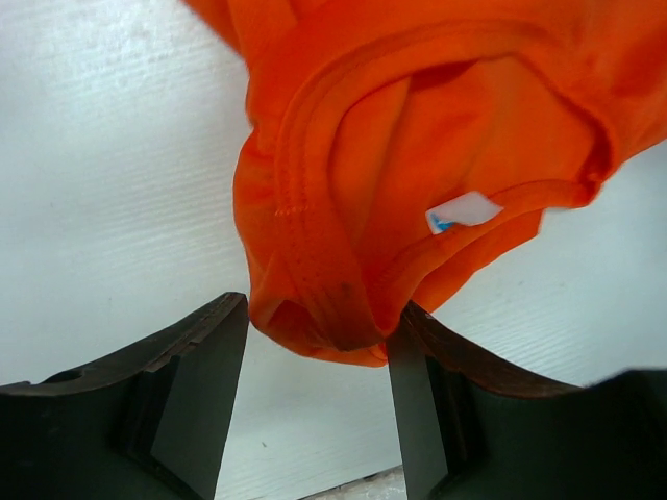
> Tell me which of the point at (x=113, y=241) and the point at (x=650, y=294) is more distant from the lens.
the point at (x=650, y=294)
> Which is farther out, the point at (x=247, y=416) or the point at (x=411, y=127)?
the point at (x=247, y=416)
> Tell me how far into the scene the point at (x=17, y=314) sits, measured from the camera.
17.9 cm
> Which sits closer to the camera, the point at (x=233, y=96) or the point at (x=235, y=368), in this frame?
the point at (x=235, y=368)
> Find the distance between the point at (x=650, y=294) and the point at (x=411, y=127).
18.7 cm
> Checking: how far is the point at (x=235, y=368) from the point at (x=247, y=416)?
9.0 cm
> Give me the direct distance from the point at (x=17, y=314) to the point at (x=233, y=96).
13.6 cm
